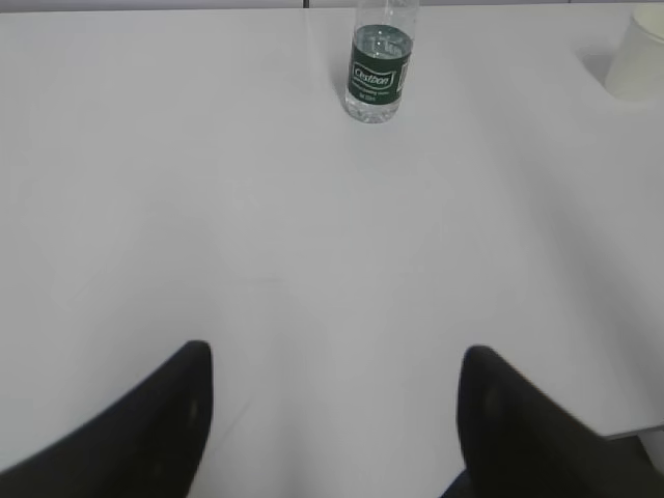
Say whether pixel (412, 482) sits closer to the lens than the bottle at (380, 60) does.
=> yes
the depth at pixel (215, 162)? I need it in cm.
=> about 47.5 centimeters
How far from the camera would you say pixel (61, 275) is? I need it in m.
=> about 0.386 meters
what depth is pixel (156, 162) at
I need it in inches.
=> about 18.5 inches
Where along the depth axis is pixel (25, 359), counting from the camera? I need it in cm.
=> about 34.3 centimeters
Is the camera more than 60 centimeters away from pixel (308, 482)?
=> no
